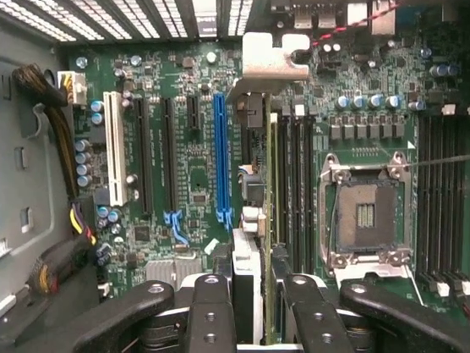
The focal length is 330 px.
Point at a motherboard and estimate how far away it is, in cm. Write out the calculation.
Location: (362, 191)
Edges: (79, 185), (469, 159)
Size in pixels = √((469 − 79)² + (185 − 159)²) = 391 px
True size ≈ 31.4 cm
Depth = focal length × true size / size in pixels = 330 × 31.4 / 391 = 26.5 cm
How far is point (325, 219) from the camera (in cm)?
27.0
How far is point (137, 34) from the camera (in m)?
0.234
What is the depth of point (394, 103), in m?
0.259
